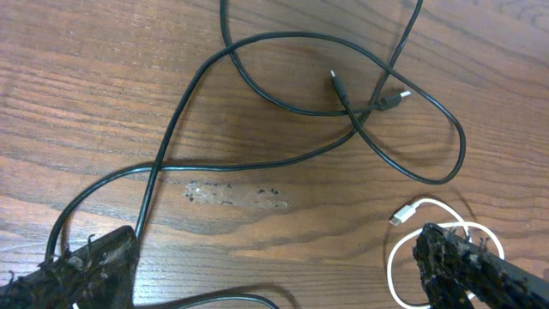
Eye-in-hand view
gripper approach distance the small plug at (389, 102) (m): 0.182
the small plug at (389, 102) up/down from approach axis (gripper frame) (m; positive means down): -0.007
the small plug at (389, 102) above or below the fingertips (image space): above
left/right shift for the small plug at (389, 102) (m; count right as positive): +0.108
